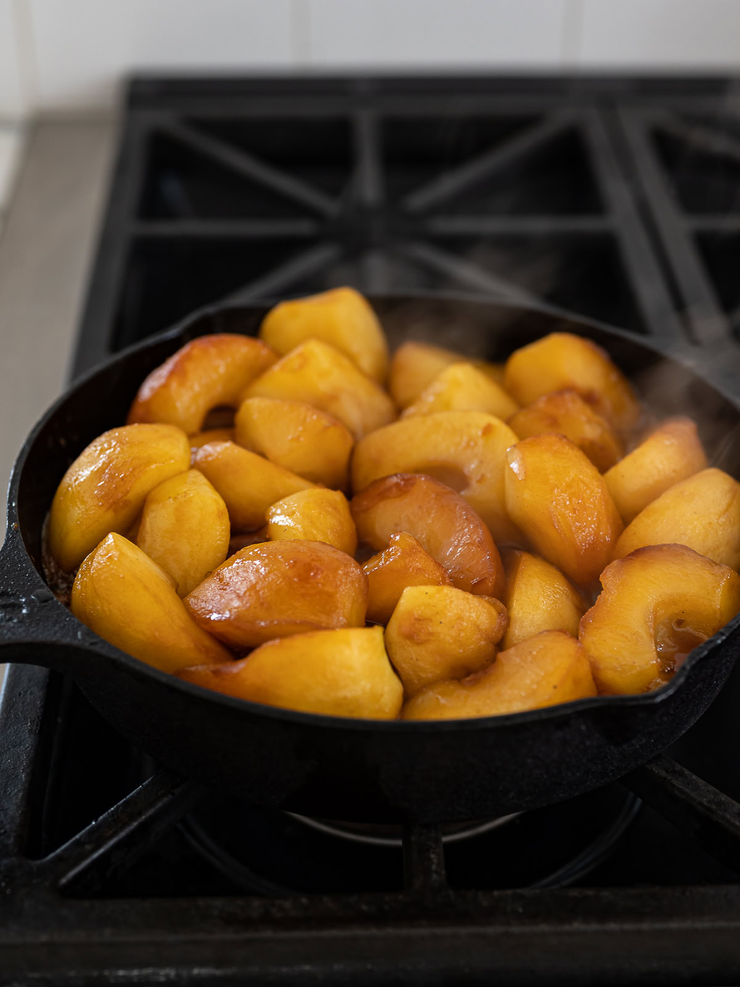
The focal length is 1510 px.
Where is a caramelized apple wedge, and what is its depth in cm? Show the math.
Pixel: (313, 674)
Edge pixels: (180, 674), (396, 676)
Size in pixels = sqrt((396 - 180)^2 + (676 - 674)^2) = 216 px
Actual size: about 6.7 cm
Depth = focal length * actual size / size in pixels = 1510 * 6.7 / 216 = 46.8 cm
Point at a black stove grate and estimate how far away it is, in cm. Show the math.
Pixel: (372, 203)
Edge pixels: (111, 203), (634, 198)
Size in pixels = sqrt((634 - 111)^2 + (203 - 198)^2) = 523 px
Actual size: about 32.0 cm
Depth = focal length * actual size / size in pixels = 1510 * 32.0 / 523 = 92.4 cm
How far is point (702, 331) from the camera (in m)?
0.776
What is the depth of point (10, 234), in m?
0.908
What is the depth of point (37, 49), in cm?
100.6
